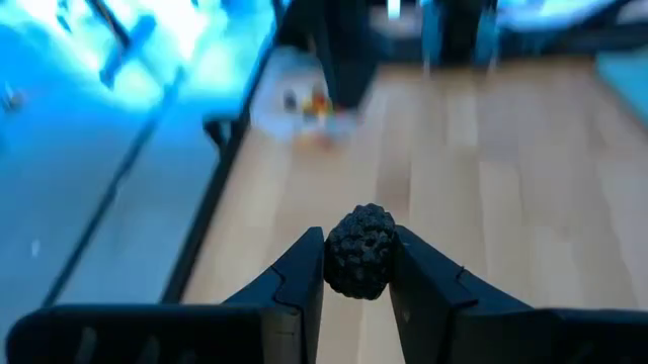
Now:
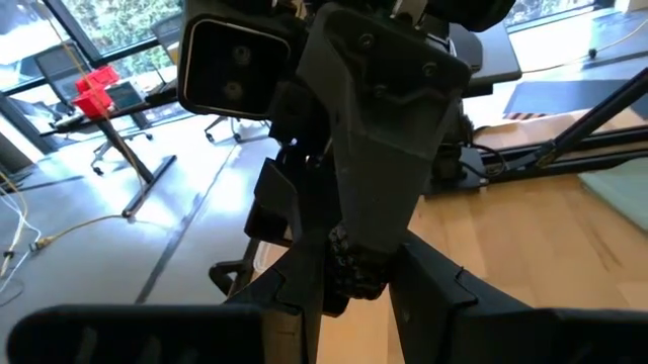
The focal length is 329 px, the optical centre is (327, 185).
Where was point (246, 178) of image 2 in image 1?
[235, 49]
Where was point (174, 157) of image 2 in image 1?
[154, 20]
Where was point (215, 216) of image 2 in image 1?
[201, 88]
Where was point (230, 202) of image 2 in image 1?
[217, 74]
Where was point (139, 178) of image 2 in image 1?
[114, 39]
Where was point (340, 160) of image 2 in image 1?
moved
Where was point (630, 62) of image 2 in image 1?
out of view
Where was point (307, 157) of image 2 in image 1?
moved
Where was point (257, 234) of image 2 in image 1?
moved
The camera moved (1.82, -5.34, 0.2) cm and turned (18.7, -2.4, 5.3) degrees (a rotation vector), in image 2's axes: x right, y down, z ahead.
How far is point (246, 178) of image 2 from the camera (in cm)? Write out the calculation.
In image 1: (235, 49)
Lens distortion: small
Corrected for the turn = (235, 49) rotated by (-18.7, 2.4, -5.3) degrees = (249, 172)
Parallax in y = 172 − 178 = -6 px, too small to triangulate
Depth ≈ 253.1 cm
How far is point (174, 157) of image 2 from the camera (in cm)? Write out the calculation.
In image 1: (154, 20)
Lens distortion: small
Corrected for the turn = (154, 20) rotated by (-18.7, 2.4, -5.3) degrees = (178, 155)
Parallax in x = 178 − 174 = 4 px, too small to triangulate
Depth ≈ 315.2 cm
